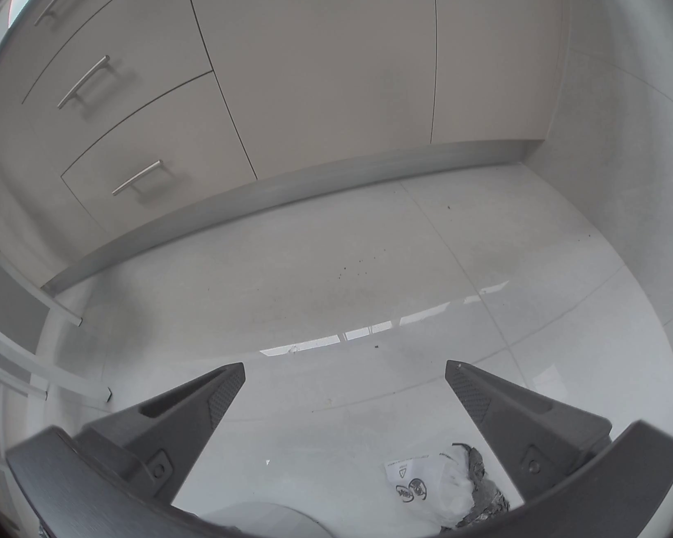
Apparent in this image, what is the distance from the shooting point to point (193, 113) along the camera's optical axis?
0.27m

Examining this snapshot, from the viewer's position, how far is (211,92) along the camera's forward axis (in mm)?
250

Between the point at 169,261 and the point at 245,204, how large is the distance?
10.23 inches

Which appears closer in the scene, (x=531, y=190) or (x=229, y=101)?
(x=229, y=101)

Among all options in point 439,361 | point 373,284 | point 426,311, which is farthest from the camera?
point 373,284

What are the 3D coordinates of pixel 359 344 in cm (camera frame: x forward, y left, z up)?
(29.5, -3.2, -10.8)

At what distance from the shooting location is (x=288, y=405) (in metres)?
0.26

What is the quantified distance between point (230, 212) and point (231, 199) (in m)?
0.04

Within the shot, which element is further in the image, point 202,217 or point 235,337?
point 202,217

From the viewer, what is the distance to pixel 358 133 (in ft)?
1.19

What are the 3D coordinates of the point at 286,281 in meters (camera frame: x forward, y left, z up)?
(0.381, 0.091, -0.023)

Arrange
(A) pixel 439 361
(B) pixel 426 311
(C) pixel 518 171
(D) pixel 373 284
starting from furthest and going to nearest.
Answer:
(C) pixel 518 171 → (D) pixel 373 284 → (B) pixel 426 311 → (A) pixel 439 361

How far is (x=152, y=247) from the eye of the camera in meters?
0.54

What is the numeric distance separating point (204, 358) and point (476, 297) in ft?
1.51

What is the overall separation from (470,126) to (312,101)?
0.35 m

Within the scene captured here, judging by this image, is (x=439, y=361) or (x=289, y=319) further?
(x=289, y=319)

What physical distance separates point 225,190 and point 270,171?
0.11 meters

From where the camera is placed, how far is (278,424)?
24.3cm

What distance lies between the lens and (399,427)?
0.22m

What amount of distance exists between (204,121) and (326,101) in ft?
0.71

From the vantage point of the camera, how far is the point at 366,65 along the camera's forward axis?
0.859 ft

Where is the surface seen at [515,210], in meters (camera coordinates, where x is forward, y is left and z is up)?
(0.400, -0.427, 0.135)

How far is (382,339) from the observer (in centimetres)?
29.4
